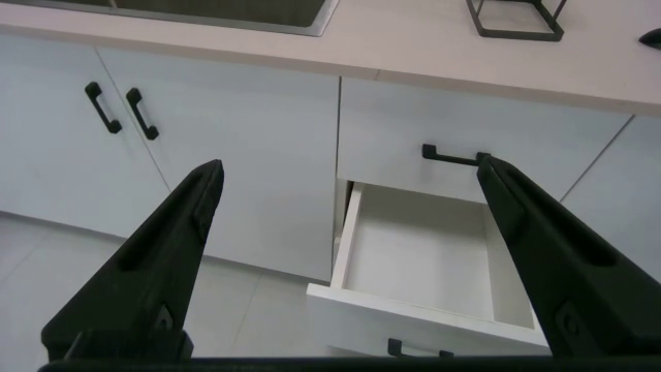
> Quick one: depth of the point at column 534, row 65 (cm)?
Roughly 44.7 cm from the viewpoint.
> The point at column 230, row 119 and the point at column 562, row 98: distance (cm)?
Around 47.8 cm, point to point.
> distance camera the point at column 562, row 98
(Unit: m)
Looks like 0.409 m.
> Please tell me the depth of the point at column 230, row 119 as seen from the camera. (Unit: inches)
About 22.6 in from the camera.
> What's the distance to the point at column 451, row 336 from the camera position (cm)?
Its depth is about 48.3 cm.
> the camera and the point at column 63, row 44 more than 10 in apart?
Yep.
